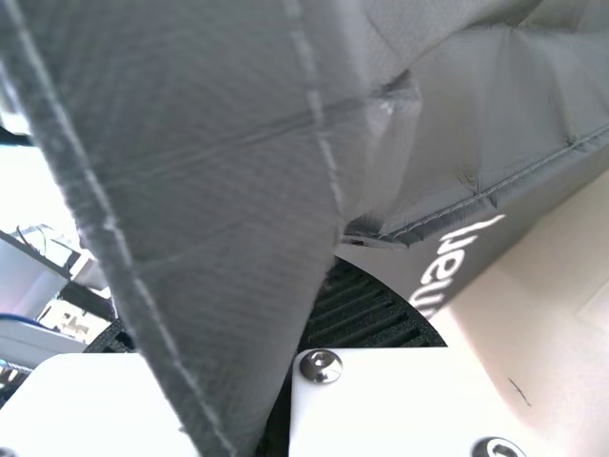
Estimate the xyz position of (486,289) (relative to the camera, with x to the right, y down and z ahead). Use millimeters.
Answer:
(161, 55, 330)

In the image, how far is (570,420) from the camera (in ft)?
0.776

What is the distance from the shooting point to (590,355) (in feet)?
0.819

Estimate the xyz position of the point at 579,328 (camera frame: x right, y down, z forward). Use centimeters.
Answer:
(19.5, 7.2, 26.3)

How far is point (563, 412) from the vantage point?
0.241 meters

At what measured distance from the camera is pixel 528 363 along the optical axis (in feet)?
0.902

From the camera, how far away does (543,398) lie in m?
0.254

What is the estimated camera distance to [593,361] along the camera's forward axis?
0.247 meters

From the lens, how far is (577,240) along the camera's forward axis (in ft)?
0.976

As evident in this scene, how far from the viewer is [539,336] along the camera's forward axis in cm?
28.0

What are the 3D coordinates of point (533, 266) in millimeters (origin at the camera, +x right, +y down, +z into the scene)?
(192, 32, 312)

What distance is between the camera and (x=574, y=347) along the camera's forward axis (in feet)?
0.850

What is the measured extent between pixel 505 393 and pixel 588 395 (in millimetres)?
51

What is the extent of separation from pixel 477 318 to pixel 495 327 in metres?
0.017
